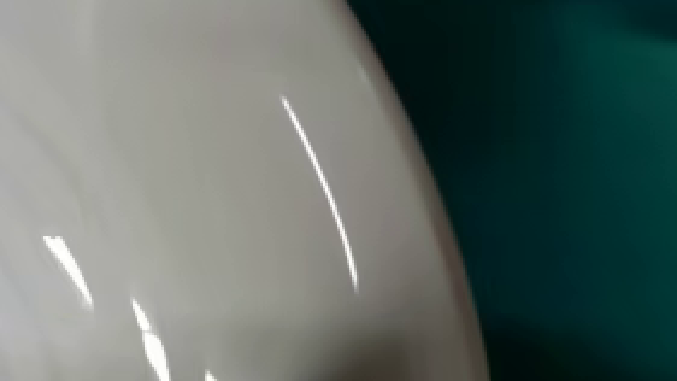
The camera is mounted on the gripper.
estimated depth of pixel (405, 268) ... 8 centimetres
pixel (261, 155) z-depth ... 9 centimetres
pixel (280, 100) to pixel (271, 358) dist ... 3 centimetres
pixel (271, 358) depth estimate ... 9 centimetres
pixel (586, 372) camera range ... 9 centimetres
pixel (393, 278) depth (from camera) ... 8 centimetres
